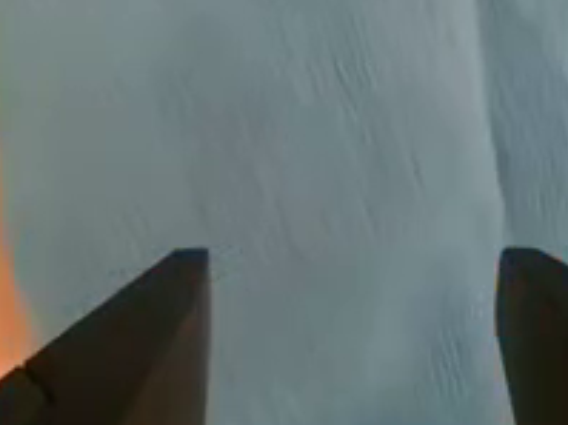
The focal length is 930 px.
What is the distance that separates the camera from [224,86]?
6.59 inches

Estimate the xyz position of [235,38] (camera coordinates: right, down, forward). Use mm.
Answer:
(-9, -32, 166)

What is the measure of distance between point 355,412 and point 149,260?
0.156 feet

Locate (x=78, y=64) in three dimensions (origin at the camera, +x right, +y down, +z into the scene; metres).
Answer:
(-0.037, -0.027, 0.165)

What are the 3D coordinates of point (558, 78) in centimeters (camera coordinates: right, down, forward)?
(5.1, -2.5, 17.1)

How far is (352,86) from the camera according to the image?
169 mm

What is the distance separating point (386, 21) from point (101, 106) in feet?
0.178

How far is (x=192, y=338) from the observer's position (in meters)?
0.090

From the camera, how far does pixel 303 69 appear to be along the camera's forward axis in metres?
0.168

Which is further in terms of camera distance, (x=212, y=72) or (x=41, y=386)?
(x=212, y=72)

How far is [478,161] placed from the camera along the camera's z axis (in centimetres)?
17.2

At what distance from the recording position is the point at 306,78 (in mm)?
168

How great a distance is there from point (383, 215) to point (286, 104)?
2.7 cm

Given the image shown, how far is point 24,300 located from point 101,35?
0.164 feet

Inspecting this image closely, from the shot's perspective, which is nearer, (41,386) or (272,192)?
(41,386)

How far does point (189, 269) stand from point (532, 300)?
0.036 m

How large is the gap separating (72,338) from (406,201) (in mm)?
100

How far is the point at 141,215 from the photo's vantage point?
0.554ft

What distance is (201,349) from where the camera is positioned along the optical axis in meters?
0.096

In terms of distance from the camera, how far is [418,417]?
17.8 cm
